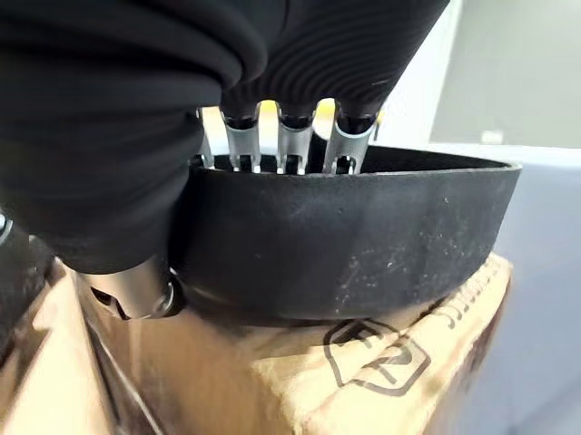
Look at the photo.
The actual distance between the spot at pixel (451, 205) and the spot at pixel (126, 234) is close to 9.6 centimetres.
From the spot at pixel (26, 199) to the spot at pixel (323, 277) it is 7.1 centimetres.
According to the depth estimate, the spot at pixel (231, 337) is 9.8 centimetres from the camera.
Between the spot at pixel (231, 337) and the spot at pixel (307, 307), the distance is 2.9 centimetres.
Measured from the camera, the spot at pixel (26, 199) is 5.5 centimetres away.
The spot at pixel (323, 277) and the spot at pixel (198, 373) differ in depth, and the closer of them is the spot at pixel (323, 277).
